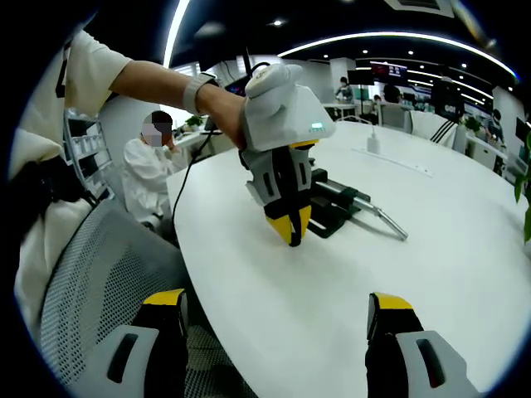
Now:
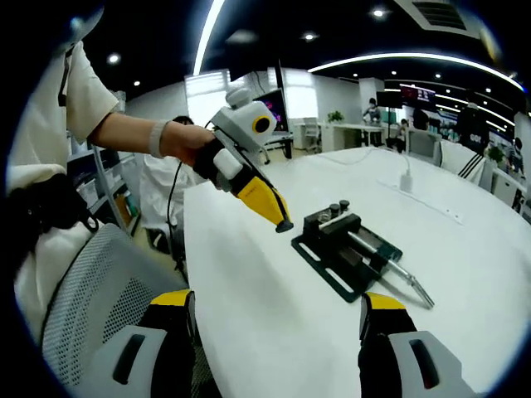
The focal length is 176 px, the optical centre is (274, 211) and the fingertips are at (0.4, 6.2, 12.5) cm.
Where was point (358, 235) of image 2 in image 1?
[326, 183]
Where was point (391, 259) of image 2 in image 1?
[356, 198]
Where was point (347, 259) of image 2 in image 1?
[316, 202]
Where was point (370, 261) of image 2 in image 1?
[338, 203]
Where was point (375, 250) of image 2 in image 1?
[340, 191]
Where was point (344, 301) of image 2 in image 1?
[319, 237]
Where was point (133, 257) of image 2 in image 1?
[130, 227]
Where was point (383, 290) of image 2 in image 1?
[356, 228]
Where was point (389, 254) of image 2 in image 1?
[353, 193]
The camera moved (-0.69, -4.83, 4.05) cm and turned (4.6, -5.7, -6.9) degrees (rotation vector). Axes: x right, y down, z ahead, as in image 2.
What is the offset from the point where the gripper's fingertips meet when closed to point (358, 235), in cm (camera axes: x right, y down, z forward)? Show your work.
Match in image 1: (326, 183)
Lens distortion: small
Corrected for the turn = (326, 183) rotated by (-4.6, 5.7, 6.9) degrees = (347, 204)
Shift in y = 204 - 235 = -31 px
Pixels from centre = 204 - 211 = -7 px
Depth = (focal length * move down - pixels from centre * move ahead) / shift = (176 * (-4.83) - (-7) * 4.05) / (-31) = (-850.08 - (-28.35)) / (-31) = -821.73 / (-31) = 26.5 cm
Right of the camera ~ 14.0 cm
Down from the camera ~ 3.9 cm
From the fingertips = (right, down, depth) - fingertips = (14.0, 3.9, 26.5) - (0.4, 6.2, 12.5) = (13.6, -2.3, 14.0) cm
Between the fingers? no
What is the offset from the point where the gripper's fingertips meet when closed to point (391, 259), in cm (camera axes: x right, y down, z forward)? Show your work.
Match in image 1: (356, 198)
Lens distortion: too large to triangulate
Estimated depth ~ 18.6 cm
Right of the camera ~ 15.2 cm
Down from the camera ~ 6.3 cm
From the fingertips = (right, down, depth) - fingertips = (15.2, 6.3, 18.6) - (0.4, 6.2, 12.5) = (14.8, 0.1, 6.1) cm
Between the fingers? no
